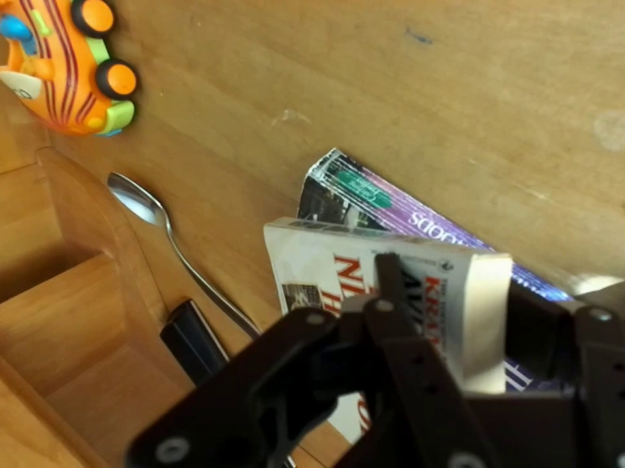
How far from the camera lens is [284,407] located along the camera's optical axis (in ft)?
0.34

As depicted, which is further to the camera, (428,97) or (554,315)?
(428,97)

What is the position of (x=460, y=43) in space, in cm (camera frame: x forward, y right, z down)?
(20.8, 6.6, -8.5)

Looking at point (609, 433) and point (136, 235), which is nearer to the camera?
point (609, 433)

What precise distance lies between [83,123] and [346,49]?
21.9cm

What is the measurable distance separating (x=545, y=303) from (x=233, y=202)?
27.4 centimetres

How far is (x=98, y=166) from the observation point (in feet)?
1.56

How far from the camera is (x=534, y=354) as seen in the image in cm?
10.3

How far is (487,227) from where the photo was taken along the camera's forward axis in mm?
240

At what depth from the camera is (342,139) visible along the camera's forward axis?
273 millimetres

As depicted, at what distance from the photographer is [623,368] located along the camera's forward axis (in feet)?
0.30

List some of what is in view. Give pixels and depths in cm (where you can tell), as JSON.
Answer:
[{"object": "white book", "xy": [308, 260]}, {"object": "toy car", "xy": [64, 65], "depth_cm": 34.2}]

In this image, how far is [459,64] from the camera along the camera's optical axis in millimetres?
212

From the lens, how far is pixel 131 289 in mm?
517

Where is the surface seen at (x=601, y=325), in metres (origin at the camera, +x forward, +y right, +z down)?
(0.112, 0.070, 0.023)

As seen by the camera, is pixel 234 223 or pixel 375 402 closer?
pixel 375 402

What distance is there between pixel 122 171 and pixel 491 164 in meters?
0.35

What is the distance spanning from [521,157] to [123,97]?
289 millimetres
